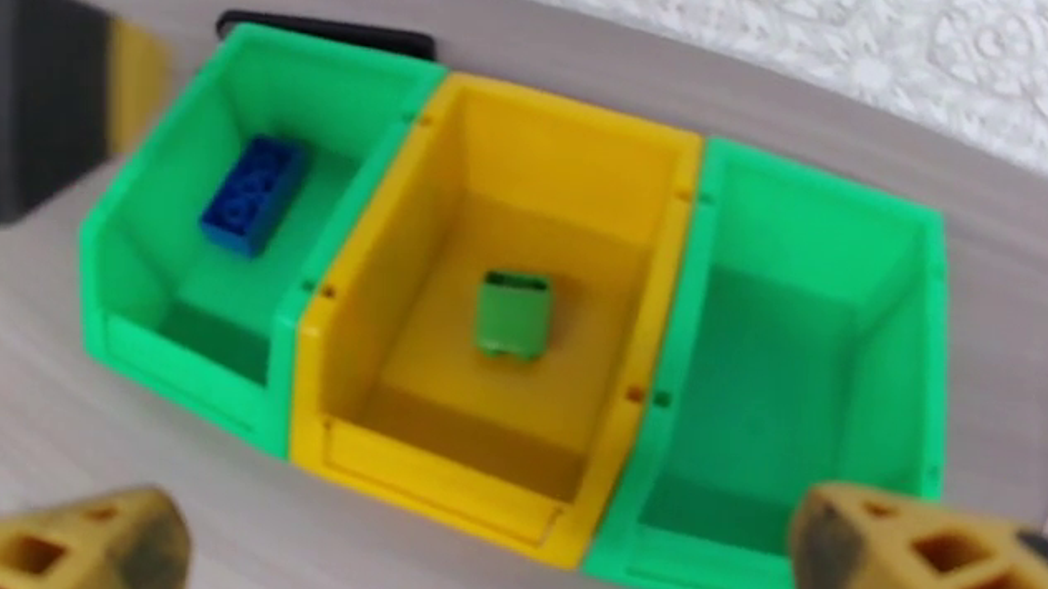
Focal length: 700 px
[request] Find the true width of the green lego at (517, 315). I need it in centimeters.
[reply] 3.1 cm
